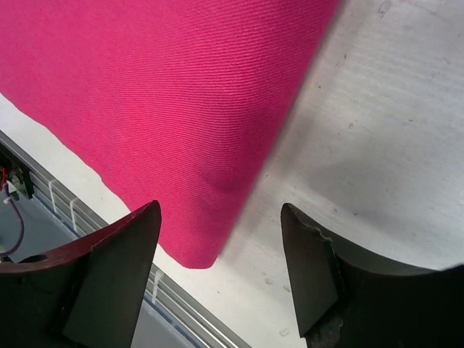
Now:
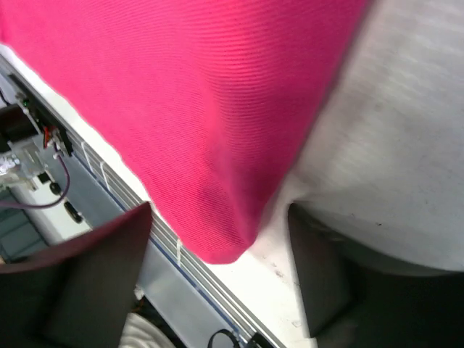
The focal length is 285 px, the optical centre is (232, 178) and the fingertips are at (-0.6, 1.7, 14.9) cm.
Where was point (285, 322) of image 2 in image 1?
[271, 335]
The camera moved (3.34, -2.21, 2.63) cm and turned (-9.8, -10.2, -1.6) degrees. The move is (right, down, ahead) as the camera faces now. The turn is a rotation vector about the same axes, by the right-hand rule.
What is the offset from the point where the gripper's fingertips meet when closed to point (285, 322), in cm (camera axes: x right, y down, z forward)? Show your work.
In image 1: (271, 335)
Lens distortion: small
With the camera's turn undone = (271, 335) rotated by (9.8, 10.2, 1.6) degrees = (316, 283)
Shift in y = 283 - 322 = -39 px
Pixels from centre = 283 - 178 = 105 px
Depth = (focal length * move down - pixels from centre * move ahead) / shift = (285 * (-2.21) - 105 * 2.63) / (-39) = (-629.85 - 276.15) / (-39) = -906 / (-39) = 23.2 cm
Right of the camera: about 4.4 cm
Down from the camera: about 11.9 cm
From the fingertips = (right, down, depth) - fingertips = (4.4, 11.9, 23.2) - (-0.6, 1.7, 14.9) = (5.0, 10.2, 8.3) cm
Is that point where the fingertips would close? no
